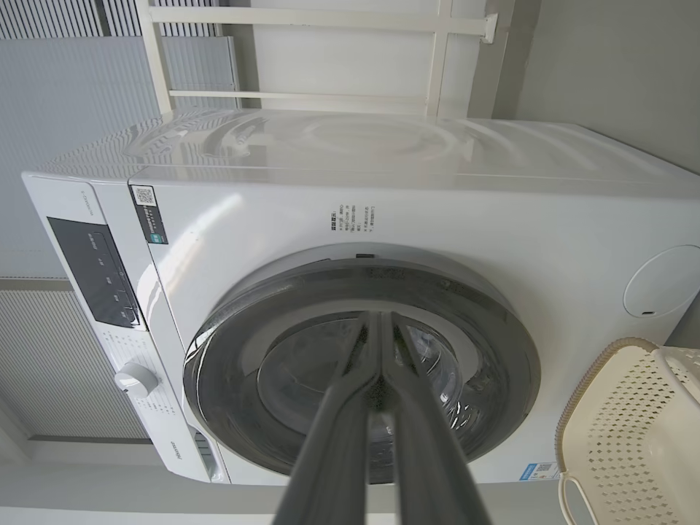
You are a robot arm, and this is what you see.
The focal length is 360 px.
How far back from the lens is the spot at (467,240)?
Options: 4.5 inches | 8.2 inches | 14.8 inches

14.8 inches

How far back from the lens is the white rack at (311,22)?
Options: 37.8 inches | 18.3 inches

37.8 inches

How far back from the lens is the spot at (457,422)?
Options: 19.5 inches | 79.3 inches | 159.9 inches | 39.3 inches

19.5 inches

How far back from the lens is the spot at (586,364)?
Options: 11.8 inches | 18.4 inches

18.4 inches

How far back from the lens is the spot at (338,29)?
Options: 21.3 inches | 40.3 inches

40.3 inches

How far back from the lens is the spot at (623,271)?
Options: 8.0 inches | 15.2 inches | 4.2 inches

15.2 inches

